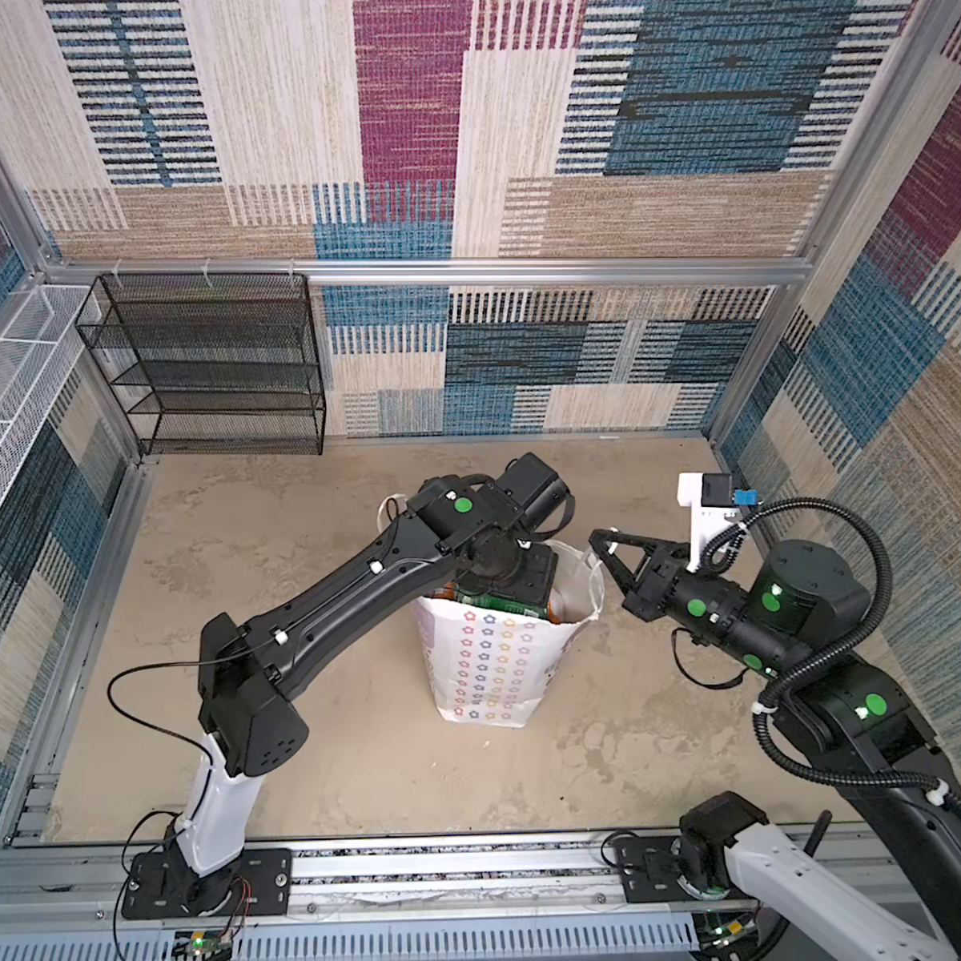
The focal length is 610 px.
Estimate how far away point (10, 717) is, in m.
0.864
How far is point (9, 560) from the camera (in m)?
0.873
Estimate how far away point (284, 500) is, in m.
1.150
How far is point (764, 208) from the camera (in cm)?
93.4
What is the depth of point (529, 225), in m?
0.945
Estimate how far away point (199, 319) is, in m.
1.053
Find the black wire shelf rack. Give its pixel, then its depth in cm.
(198, 363), 112.6 cm
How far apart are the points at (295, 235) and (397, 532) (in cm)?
62.5
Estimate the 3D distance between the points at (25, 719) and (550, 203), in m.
1.101
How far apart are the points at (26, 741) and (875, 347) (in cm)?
135.4
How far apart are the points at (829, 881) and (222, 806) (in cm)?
57.3
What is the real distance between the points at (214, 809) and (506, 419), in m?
0.918
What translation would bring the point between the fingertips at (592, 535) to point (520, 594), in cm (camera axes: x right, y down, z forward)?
-6.8, 6.7, 3.2
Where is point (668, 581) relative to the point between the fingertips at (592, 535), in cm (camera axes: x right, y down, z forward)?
3.7, 3.5, -9.9
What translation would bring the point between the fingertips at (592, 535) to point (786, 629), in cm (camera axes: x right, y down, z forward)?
10.3, 6.5, -16.0
